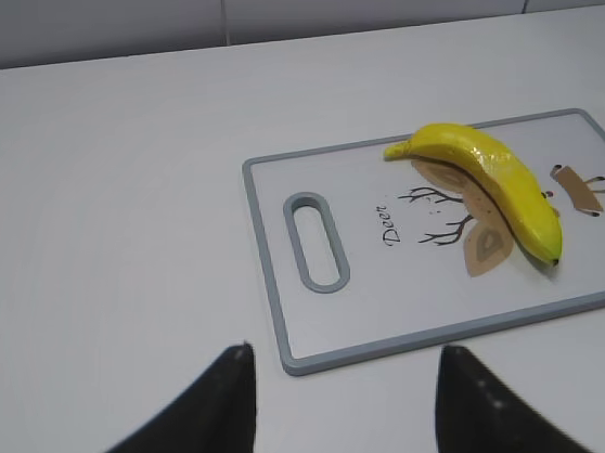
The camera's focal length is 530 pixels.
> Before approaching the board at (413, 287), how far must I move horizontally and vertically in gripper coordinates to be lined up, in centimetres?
Right: 5.7 cm / down: 10.6 cm.
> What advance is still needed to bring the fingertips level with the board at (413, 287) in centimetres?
27.8 cm.
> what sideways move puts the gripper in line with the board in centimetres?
Right: 5.7 cm.
